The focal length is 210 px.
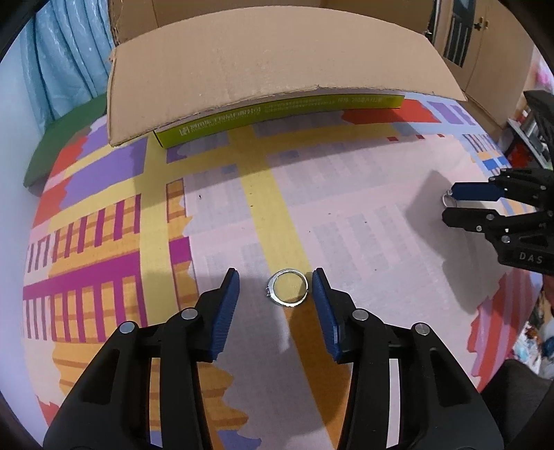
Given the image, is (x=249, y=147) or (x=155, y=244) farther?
(x=249, y=147)

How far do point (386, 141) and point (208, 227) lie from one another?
192mm

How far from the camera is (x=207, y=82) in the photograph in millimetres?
89

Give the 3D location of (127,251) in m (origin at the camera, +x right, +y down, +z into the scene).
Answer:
(-0.112, 0.020, 0.136)

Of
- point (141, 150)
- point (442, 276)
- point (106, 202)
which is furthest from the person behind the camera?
point (141, 150)

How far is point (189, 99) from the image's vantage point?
88 millimetres

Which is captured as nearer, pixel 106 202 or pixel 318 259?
pixel 318 259

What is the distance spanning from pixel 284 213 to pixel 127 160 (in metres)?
0.18

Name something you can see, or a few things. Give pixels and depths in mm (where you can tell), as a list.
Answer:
- cardboard box [263, 69]: 93 mm
- tabletop [364, 221]: 146 mm
- silver ring [287, 287]

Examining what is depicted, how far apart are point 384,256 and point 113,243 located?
0.681 feet

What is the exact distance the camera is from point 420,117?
22.2 cm

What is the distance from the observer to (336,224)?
0.476ft

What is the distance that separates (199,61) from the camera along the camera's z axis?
8.8cm

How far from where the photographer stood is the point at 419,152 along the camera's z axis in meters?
0.18

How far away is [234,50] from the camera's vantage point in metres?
0.09

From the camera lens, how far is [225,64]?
90mm

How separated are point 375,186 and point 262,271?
11.4cm

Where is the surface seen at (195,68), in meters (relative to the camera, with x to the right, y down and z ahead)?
(-0.043, -0.087, 0.088)
